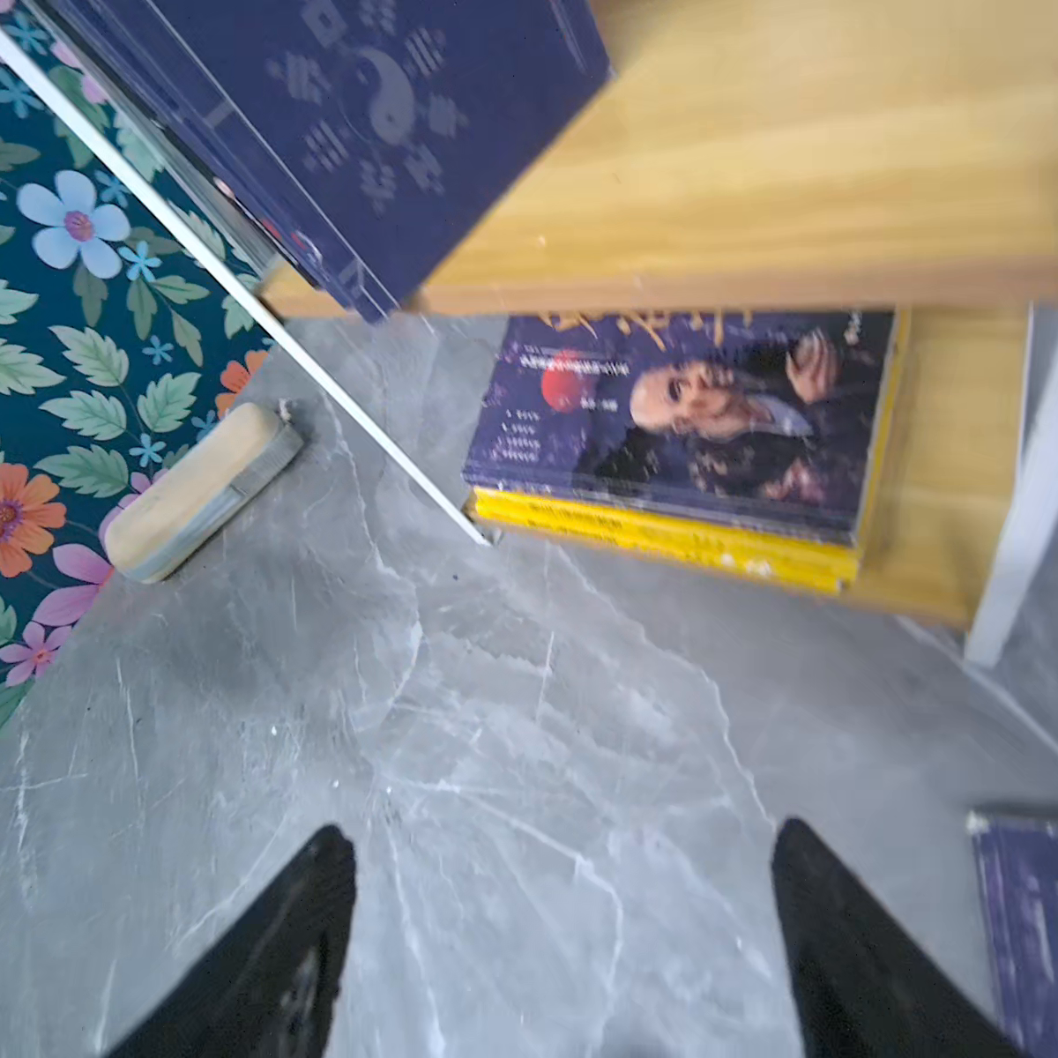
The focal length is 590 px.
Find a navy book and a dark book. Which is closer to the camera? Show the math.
Navy book: at (367, 115), depth: about 18.5 cm
Dark book: at (707, 416), depth: about 29.4 cm
Comparison: 18.5 < 29.4
Closer to the camera: navy book
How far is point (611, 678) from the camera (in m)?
0.333
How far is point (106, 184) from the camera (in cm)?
59.4
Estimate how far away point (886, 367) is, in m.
0.263
